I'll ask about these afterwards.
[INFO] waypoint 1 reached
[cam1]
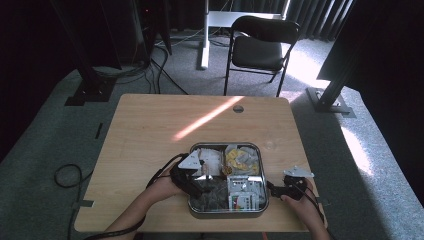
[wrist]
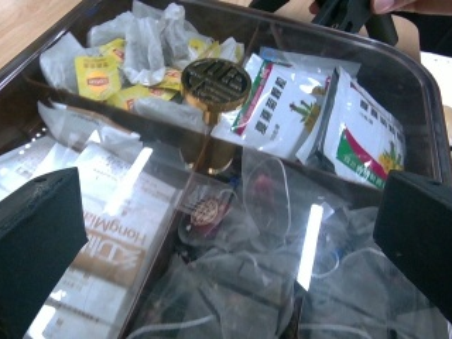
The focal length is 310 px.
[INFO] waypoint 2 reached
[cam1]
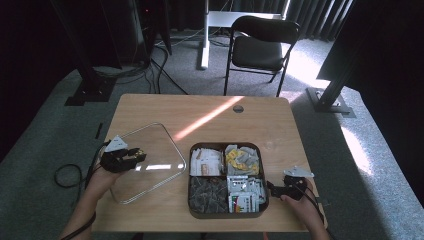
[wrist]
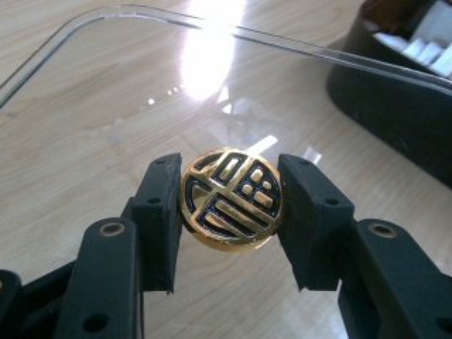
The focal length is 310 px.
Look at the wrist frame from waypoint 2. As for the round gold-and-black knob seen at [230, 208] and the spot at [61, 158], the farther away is the spot at [61, 158].
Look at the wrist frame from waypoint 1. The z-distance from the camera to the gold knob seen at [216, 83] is 13.8 cm.
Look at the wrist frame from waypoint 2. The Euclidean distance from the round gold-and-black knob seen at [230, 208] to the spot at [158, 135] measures 14.2 cm.
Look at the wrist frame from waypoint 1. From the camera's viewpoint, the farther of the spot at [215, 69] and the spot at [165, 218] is the spot at [165, 218].
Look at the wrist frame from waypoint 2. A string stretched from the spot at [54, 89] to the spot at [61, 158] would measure 7.1 cm.
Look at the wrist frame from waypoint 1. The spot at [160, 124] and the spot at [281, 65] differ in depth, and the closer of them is the spot at [160, 124].
